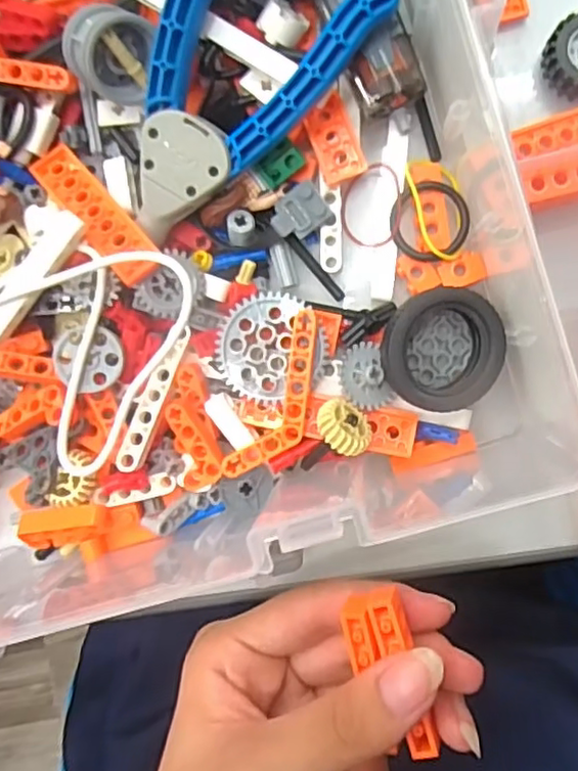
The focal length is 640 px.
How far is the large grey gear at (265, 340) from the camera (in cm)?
23.1
